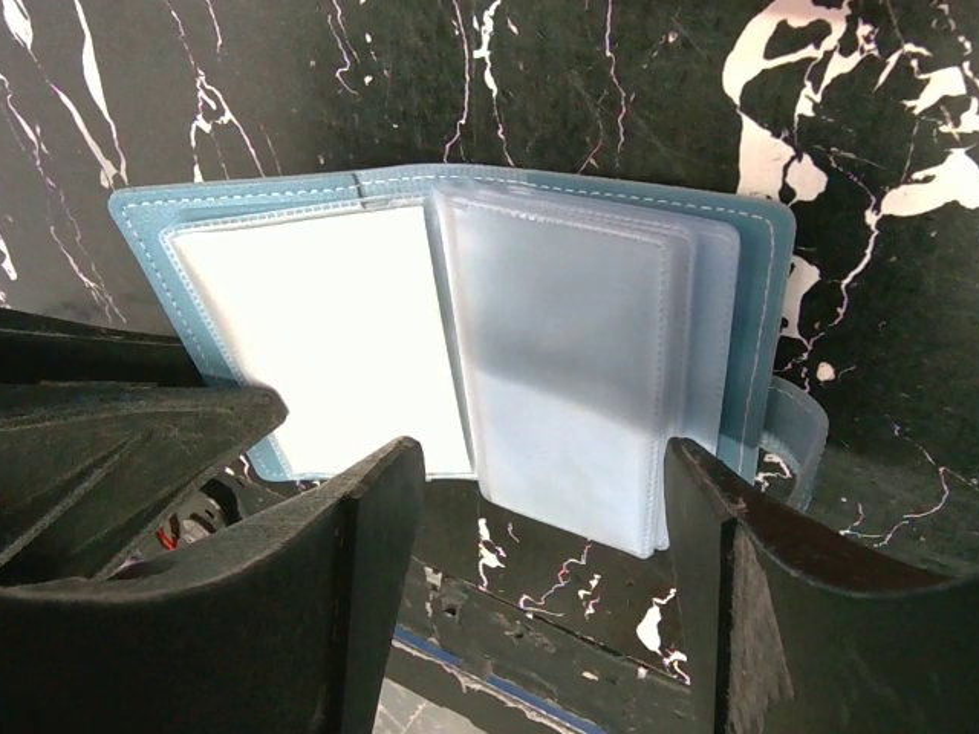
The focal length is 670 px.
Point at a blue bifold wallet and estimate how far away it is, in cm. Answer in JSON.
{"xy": [511, 314], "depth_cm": 15.8}
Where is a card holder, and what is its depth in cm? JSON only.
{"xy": [569, 286], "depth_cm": 14.5}
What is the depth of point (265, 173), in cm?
18.4
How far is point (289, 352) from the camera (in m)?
0.18
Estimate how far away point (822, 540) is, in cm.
8.5
